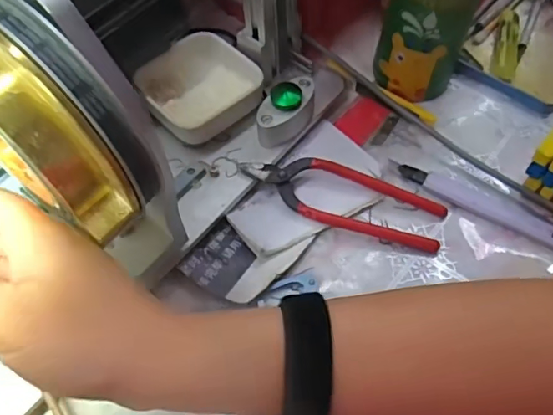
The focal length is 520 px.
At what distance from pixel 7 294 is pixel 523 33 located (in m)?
0.467

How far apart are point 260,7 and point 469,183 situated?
0.660ft

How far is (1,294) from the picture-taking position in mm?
204

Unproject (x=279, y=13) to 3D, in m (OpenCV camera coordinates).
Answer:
(0.002, -0.143, 0.385)

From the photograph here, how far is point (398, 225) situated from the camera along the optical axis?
1.256 feet

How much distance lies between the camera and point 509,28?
18.41 inches

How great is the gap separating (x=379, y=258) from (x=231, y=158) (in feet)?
0.425

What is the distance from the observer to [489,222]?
1.241 feet

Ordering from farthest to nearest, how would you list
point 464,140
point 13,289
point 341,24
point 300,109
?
point 341,24, point 464,140, point 300,109, point 13,289

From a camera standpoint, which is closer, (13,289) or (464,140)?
(13,289)

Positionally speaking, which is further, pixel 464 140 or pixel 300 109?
pixel 464 140

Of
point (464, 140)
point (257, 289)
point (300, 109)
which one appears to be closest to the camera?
point (257, 289)

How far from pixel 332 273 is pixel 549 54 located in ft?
0.959

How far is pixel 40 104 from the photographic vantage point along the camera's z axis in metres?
0.202

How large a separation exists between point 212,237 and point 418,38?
0.211 meters

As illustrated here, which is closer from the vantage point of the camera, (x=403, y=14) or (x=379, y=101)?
(x=403, y=14)

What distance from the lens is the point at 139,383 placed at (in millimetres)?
206

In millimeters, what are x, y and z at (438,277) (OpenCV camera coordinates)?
(112, 48, 359)

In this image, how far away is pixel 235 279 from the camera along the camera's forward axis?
0.350 meters

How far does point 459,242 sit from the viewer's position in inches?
14.63

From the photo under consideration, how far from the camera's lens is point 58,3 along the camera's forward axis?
0.665 feet

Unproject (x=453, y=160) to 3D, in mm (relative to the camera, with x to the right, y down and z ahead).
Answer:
(138, -37, 407)
